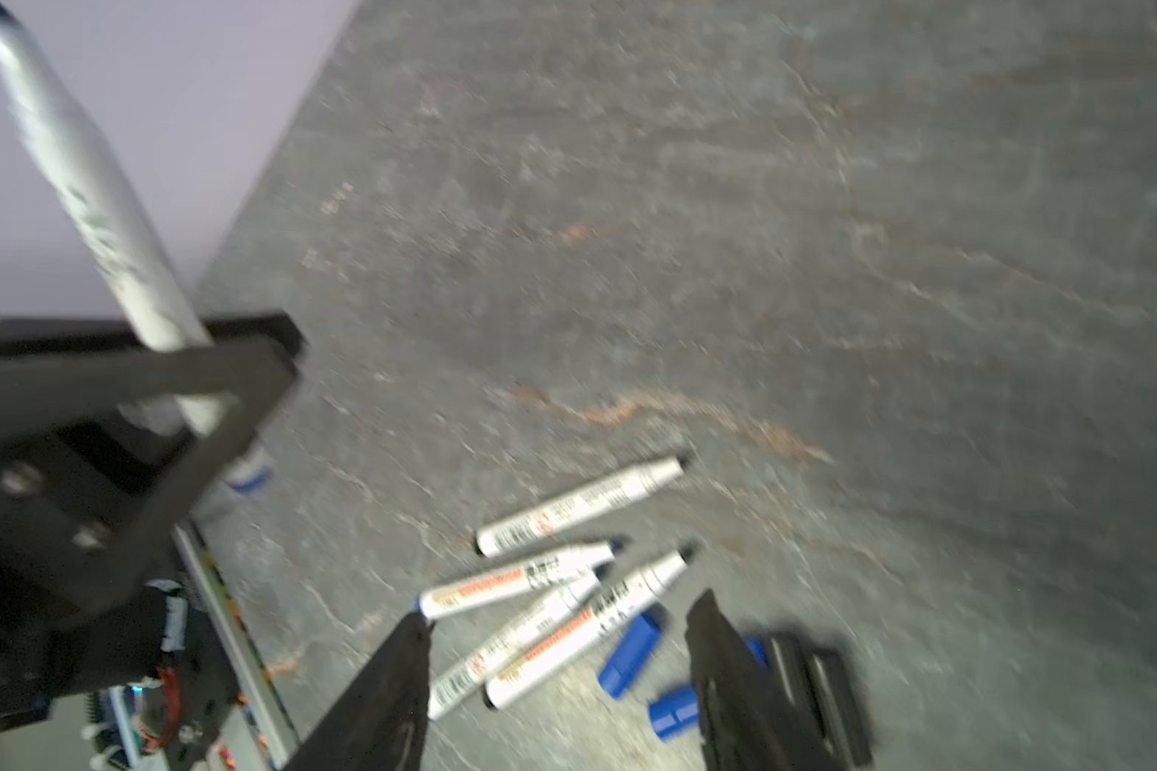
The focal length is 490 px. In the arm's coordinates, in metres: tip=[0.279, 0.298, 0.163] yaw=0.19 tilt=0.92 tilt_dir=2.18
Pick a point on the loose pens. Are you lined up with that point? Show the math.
Loose pens: at (518, 577)
Spot straight below the gripper: (715, 586)
Offset right in the picture ≈ -0.097 m
Offset up in the picture ≈ 0.002 m
Picture right, in the arm's axes = (cos(yaw), sin(yaw)) = (cos(0.19), sin(0.19)) = (0.982, 0.189)
Picture up, in the arm's axes = (-sin(yaw), cos(yaw)) = (-0.189, 0.982)
Move = offset right × picture right + offset up × picture up = -0.097 × (0.982, 0.189) + 0.002 × (-0.189, 0.982) = (-0.096, -0.016) m
Target = tip + move = (0.279, 0.298) + (-0.096, -0.016) = (0.183, 0.282) m
Length of the move = √((-0.096)² + (-0.016)²) = 0.097 m
Lined up (within 0.02 m)? 0.097 ≥ 0.02, so no
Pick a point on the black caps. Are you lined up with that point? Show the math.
Black caps: at (834, 695)
Spot straight below the gripper: (715, 586)
Offset right in the picture ≈ 0.041 m
Offset up in the picture ≈ -0.032 m
Picture right, in the arm's axes = (cos(yaw), sin(yaw)) = (cos(0.19), sin(0.19)) = (0.982, 0.189)
Picture up, in the arm's axes = (-sin(yaw), cos(yaw)) = (-0.189, 0.982)
Move = offset right × picture right + offset up × picture up = 0.041 × (0.982, 0.189) + (-0.032) × (-0.189, 0.982) = (0.046, -0.024) m
Target = tip + move = (0.279, 0.298) + (0.046, -0.024) = (0.325, 0.274) m
Length of the move = √(0.046² + (-0.024)²) = 0.052 m
Lined up (within 0.02 m)? 0.052 ≥ 0.02, so no
